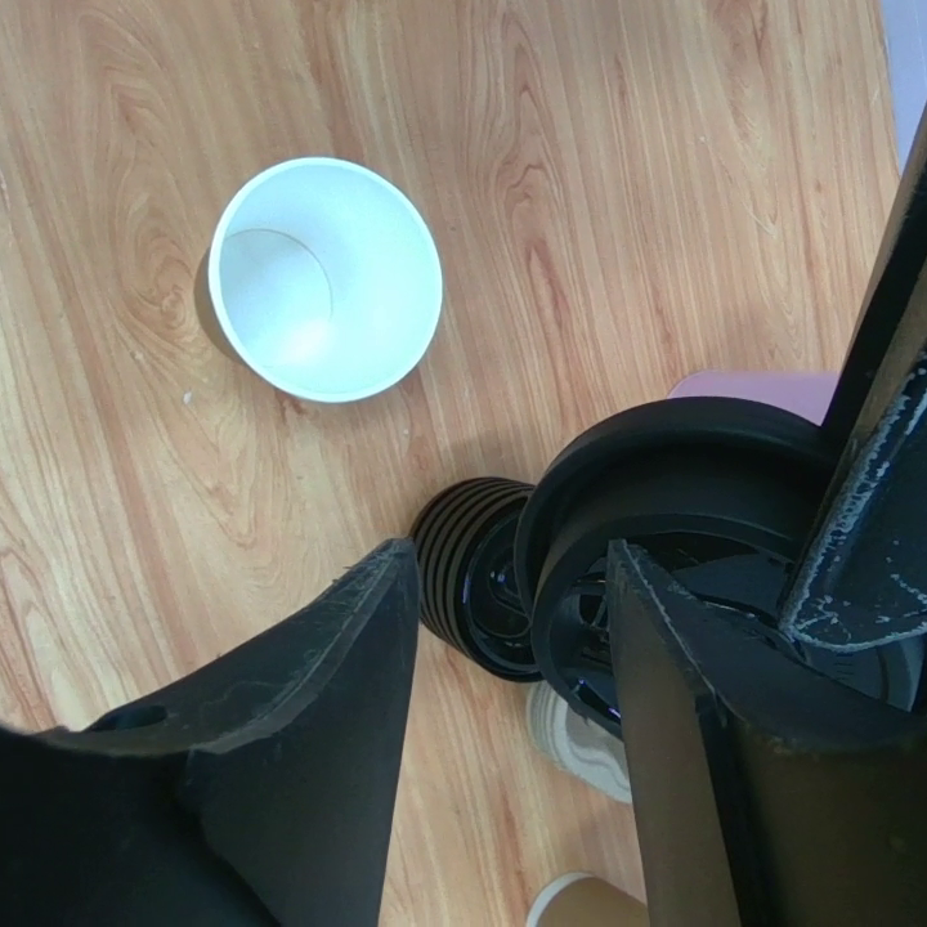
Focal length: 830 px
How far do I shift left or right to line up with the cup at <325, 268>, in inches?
left by 3.5 in
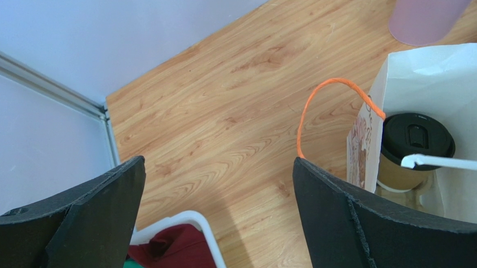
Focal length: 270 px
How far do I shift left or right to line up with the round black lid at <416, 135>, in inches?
right by 10.0 in
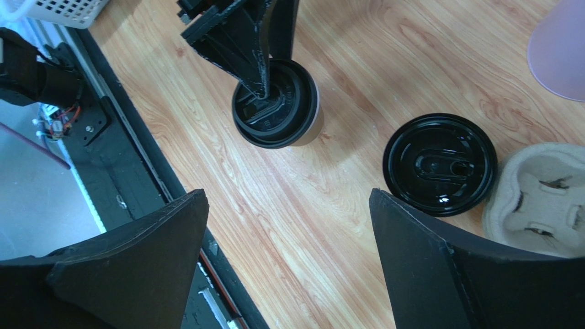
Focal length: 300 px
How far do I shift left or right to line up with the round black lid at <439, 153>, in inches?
right by 5.4 in
